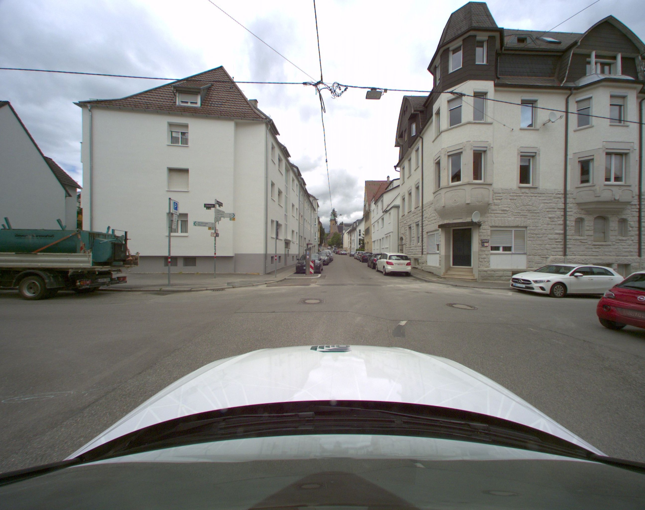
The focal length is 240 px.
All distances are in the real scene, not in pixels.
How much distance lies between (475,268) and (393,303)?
9134 millimetres

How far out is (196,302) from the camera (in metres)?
7.29

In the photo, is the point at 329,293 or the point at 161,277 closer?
the point at 329,293

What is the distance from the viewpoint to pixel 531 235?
14.0m

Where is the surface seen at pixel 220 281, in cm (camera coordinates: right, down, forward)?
(-527, 134, 1191)

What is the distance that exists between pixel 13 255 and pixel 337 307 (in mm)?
10032

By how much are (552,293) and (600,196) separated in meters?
8.44

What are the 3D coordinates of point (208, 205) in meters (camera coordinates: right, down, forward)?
(-6.34, -2.52, 12.91)

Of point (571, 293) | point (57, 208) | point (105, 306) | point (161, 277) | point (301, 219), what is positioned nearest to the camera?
point (105, 306)

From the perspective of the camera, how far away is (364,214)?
5825 centimetres

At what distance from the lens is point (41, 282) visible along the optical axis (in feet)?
24.6

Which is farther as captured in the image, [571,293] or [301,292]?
[571,293]

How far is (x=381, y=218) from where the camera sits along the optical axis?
36757 millimetres

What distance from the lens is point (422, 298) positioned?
327 inches

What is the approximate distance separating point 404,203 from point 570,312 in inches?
758

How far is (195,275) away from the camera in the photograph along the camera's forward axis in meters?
14.5

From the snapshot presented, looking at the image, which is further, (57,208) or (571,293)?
(57,208)

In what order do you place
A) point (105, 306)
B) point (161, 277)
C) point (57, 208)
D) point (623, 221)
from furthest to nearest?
point (57, 208) > point (623, 221) > point (161, 277) > point (105, 306)

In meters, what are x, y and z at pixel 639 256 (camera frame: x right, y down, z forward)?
(18.49, 0.16, 14.30)

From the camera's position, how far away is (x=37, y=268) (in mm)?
7957

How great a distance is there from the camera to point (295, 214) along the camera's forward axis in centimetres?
2671

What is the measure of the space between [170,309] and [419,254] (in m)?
17.8

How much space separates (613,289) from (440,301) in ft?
12.3
